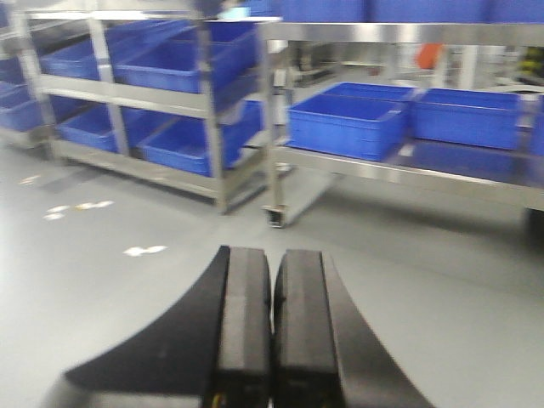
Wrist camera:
**Question:** Tell me the distance from the camera to the surface at (269, 42). Roughly is fine. Write numbers in words.
**Answer:** one hundred fifty-one centimetres

**Question:** please estimate depth for the surface at (369, 285)
Roughly is fine. Write numbers in words.
**Answer:** one hundred fifty-two centimetres

**Question:** What's the range from the camera to the surface at (361, 372)? Roughly is fine. Write numbers in words.
**Answer:** seven centimetres

**Question:** The surface at (412, 261): less than 400 centimetres from camera? Yes or no?
**Answer:** yes

**Question:** Is it the case that the surface at (16, 186) lies farther from the camera than the surface at (476, 379)? Yes or no?
**Answer:** yes

